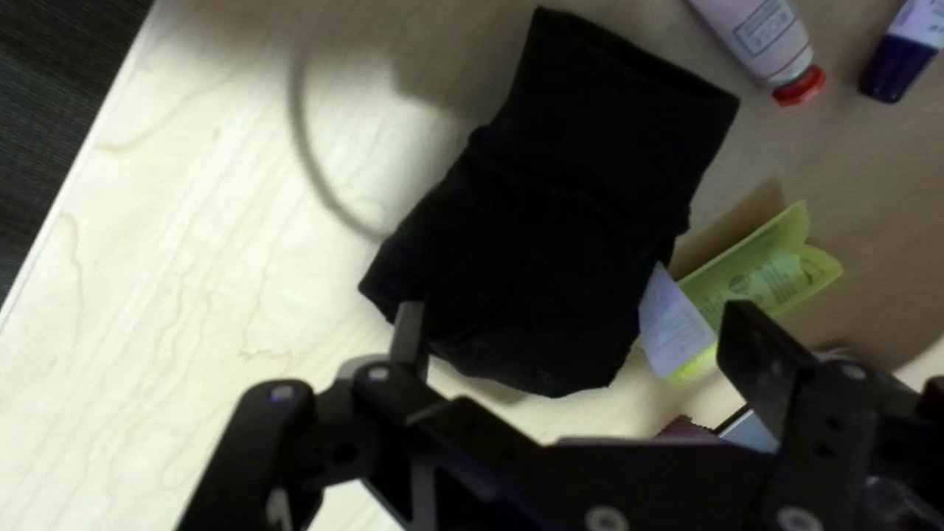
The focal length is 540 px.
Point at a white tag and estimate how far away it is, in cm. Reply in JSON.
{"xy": [672, 320], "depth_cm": 18.3}
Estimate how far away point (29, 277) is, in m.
0.196
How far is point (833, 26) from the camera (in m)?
0.195
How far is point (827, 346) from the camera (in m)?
0.300
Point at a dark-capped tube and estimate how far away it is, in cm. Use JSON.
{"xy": [911, 43], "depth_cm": 18.5}
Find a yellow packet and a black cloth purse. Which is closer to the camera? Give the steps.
Yellow packet: pixel (766, 273), depth ≈ 23.6 cm
Black cloth purse: pixel (553, 222), depth ≈ 17.7 cm
Comparison: 17.7 < 23.6
Closer to the camera: black cloth purse
